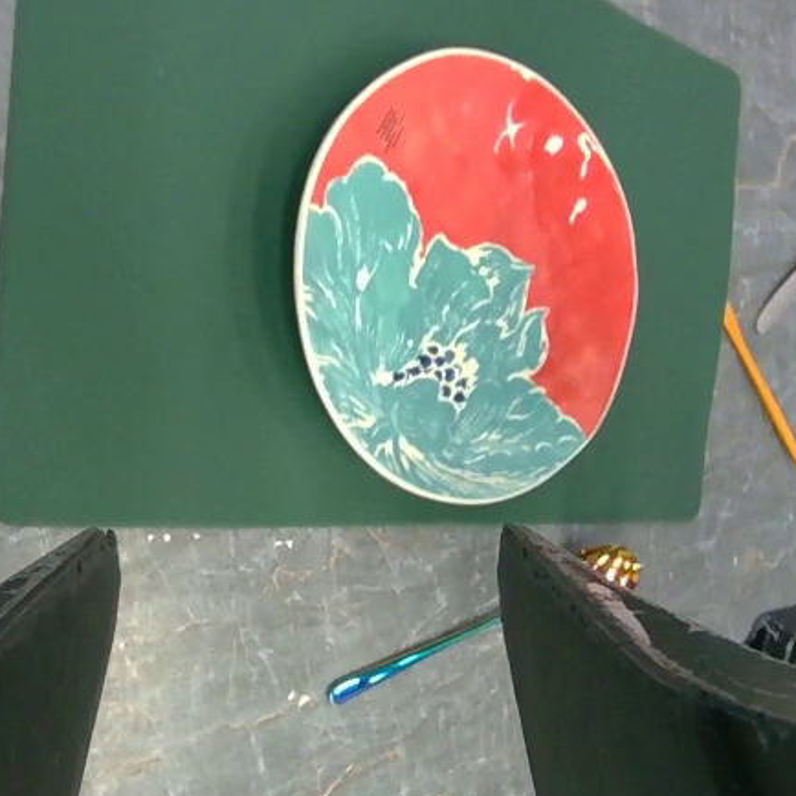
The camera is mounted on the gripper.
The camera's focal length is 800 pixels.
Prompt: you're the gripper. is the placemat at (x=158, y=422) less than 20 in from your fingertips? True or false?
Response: True

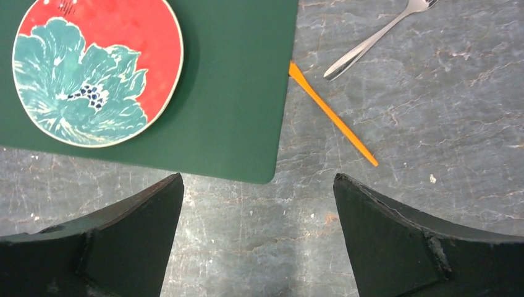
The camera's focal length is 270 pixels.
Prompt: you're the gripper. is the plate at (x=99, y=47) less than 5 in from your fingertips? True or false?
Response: False

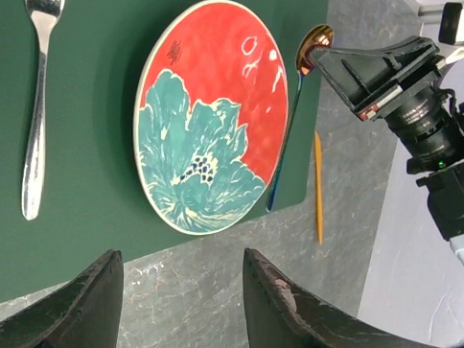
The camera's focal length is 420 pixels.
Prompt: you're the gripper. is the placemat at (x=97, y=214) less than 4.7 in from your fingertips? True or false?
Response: False

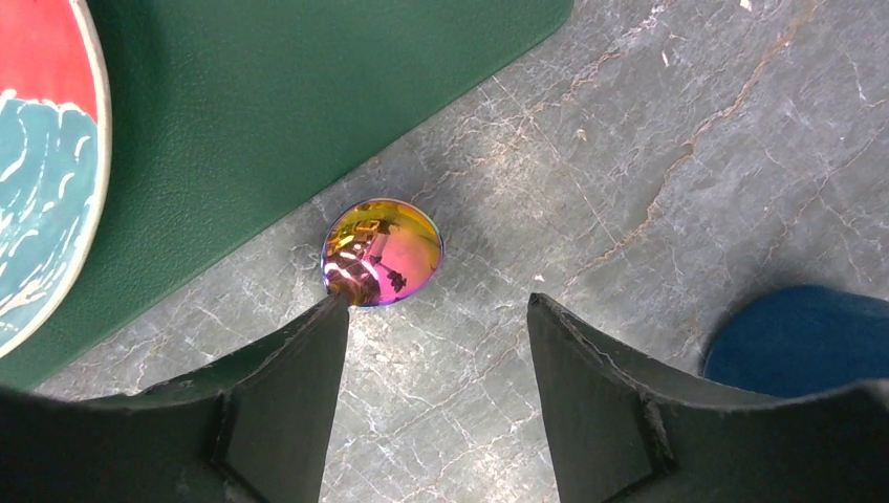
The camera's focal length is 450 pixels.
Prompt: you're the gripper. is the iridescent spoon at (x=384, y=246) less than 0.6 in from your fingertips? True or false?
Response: False

